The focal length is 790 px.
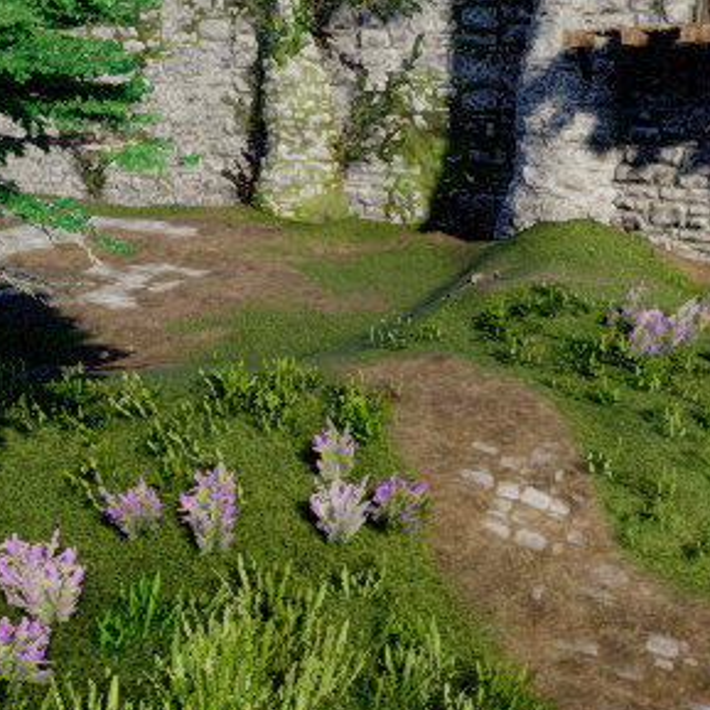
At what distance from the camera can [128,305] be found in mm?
18733

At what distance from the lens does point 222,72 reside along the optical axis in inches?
1097

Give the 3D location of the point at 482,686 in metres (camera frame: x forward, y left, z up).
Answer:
(6.62, -1.07, -2.65)

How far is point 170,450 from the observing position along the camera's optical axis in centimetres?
954

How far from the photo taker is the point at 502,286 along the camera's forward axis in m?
15.2

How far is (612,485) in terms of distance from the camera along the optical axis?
30.2ft

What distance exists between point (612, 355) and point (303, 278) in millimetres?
10658

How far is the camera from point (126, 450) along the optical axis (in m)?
10.3

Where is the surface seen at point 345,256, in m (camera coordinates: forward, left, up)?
(23.84, 0.22, 3.09)

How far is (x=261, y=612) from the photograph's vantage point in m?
7.42

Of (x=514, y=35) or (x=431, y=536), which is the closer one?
(x=431, y=536)

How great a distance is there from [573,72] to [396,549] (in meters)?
15.0

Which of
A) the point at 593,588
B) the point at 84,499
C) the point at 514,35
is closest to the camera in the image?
the point at 593,588

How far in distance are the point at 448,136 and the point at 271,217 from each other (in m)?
6.61

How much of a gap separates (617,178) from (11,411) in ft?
49.7

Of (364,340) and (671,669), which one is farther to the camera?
(364,340)

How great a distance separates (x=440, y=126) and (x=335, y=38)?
473 cm

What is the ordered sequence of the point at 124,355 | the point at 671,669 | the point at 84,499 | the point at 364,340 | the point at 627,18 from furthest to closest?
the point at 627,18 → the point at 124,355 → the point at 364,340 → the point at 84,499 → the point at 671,669

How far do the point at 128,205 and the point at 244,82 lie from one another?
7.47 meters

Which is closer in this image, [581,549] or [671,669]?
[671,669]

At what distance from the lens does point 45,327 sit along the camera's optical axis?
17391 mm

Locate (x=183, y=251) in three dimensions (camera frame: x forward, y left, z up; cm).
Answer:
(2310, 484, 310)

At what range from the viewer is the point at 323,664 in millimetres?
6260
